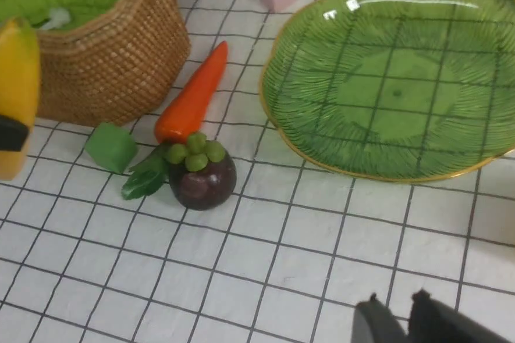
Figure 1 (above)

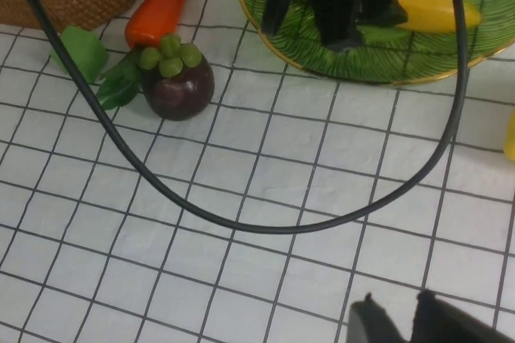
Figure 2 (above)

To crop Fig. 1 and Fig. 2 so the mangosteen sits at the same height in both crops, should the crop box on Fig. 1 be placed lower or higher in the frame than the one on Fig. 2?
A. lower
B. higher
A.
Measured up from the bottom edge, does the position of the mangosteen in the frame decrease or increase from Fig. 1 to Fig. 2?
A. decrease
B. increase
B.
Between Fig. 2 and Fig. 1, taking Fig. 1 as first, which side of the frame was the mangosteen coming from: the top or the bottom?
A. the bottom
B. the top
A.
